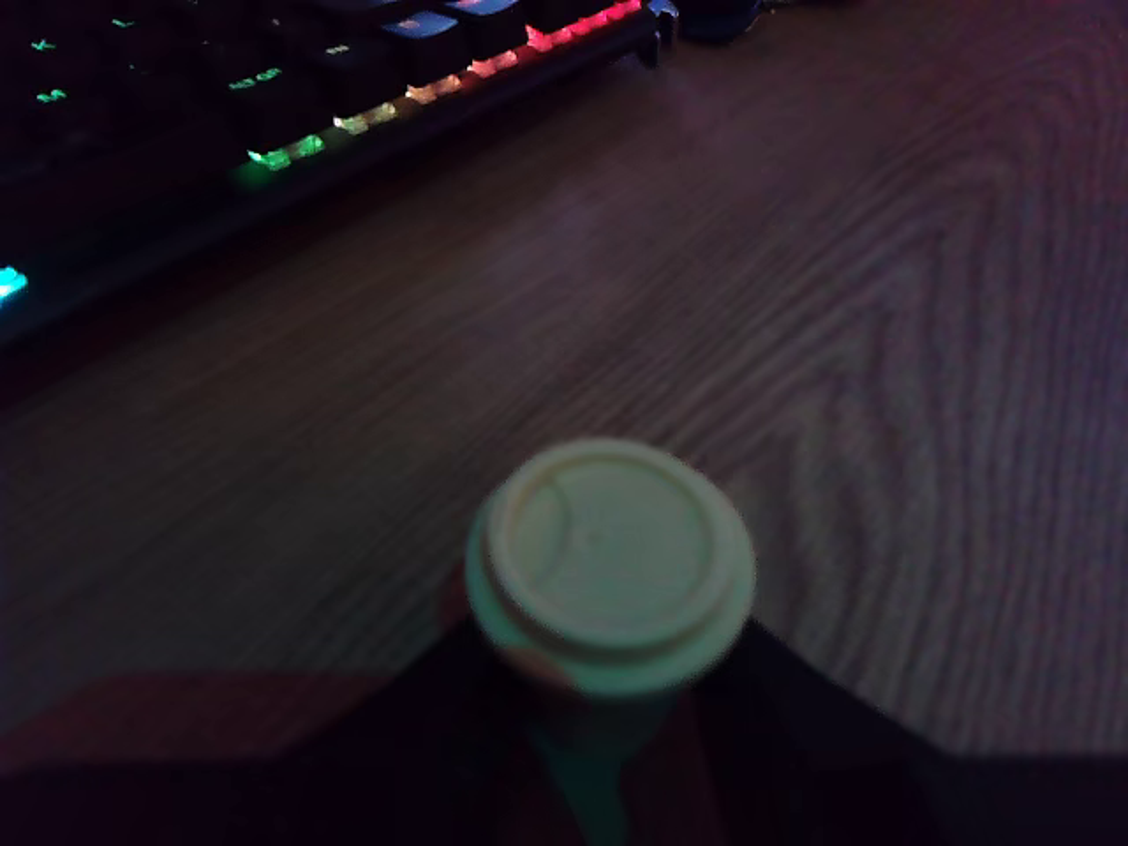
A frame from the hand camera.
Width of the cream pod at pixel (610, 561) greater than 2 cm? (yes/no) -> yes
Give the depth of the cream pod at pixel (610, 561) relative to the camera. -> 9.7 cm
